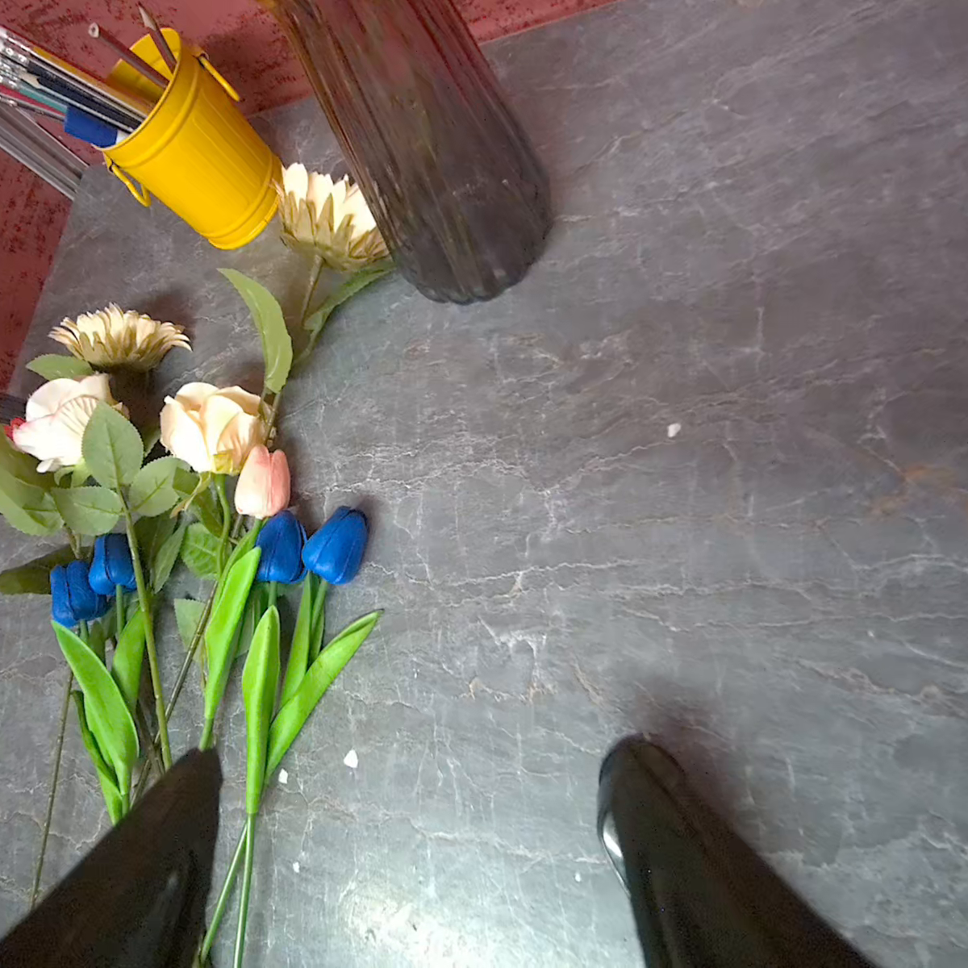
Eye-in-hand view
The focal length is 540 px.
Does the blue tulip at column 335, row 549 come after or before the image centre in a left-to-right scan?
before
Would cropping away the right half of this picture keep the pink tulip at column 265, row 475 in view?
yes
